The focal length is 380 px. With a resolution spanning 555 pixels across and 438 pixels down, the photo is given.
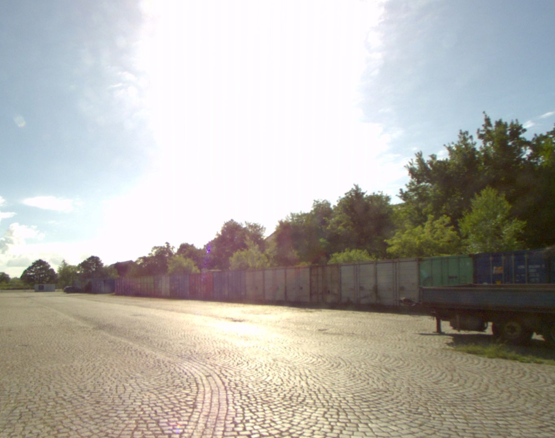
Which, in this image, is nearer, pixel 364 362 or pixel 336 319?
pixel 364 362

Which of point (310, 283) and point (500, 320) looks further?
point (310, 283)

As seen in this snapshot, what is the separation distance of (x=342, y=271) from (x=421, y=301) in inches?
485

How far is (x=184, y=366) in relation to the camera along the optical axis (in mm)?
7421

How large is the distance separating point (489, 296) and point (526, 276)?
26.4 feet

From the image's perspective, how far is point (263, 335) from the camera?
12.1m

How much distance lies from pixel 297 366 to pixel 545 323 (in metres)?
6.10

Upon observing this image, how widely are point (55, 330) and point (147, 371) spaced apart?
862 centimetres

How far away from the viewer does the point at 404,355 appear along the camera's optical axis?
28.8 feet

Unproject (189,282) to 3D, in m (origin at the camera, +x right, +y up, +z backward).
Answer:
(-9.54, -6.62, -39.03)

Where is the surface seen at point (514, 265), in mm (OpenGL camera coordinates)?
(9045, -2063, -17254)

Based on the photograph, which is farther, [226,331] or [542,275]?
[542,275]

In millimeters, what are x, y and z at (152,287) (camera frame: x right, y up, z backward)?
(-16503, -8708, -47062)

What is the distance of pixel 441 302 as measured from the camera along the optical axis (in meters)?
11.1

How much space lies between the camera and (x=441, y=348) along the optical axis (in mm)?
10089

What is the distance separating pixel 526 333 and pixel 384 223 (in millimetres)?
36743

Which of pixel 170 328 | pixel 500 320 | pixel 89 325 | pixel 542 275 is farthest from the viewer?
pixel 542 275

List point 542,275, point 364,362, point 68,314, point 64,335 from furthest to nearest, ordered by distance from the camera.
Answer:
point 68,314 > point 542,275 > point 64,335 > point 364,362

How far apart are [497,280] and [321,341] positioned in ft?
32.8

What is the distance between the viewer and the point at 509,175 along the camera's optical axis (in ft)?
127

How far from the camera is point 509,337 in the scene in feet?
32.7

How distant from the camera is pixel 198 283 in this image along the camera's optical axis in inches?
1472

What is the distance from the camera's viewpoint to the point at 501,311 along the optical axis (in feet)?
32.8
